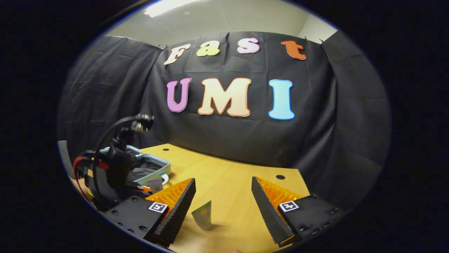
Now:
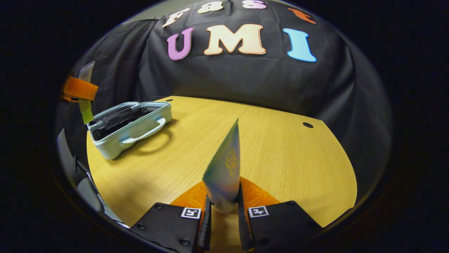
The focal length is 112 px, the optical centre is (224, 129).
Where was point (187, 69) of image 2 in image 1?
[183, 123]
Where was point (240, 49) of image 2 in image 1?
[228, 111]
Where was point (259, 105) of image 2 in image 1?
[242, 161]
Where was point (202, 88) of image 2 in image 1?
[194, 143]
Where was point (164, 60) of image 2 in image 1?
[163, 109]
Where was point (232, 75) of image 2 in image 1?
[220, 135]
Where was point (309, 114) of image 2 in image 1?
[285, 165]
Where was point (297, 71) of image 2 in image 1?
[275, 131]
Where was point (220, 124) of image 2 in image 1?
[207, 182]
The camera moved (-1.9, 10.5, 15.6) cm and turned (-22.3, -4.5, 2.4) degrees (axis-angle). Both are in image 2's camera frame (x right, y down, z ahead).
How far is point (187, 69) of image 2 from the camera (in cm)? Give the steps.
Match in image 1: (183, 123)
Lens distortion: too large to triangulate
Depth: about 64.7 cm
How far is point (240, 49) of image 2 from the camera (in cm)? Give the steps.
Match in image 1: (228, 111)
Lens distortion: too large to triangulate
Depth: about 48.3 cm
